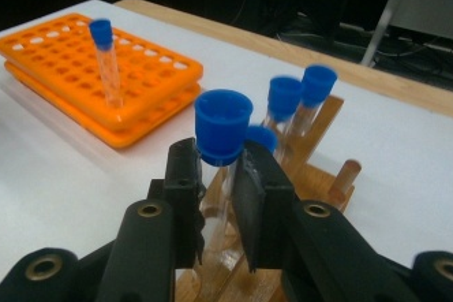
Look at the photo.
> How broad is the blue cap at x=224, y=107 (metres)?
0.012 metres
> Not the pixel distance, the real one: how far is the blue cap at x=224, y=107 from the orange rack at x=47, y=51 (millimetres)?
332 millimetres
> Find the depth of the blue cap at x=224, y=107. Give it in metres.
0.074 metres
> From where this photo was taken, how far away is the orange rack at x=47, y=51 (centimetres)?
34.0 centimetres
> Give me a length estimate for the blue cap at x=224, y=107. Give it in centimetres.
2.0 centimetres
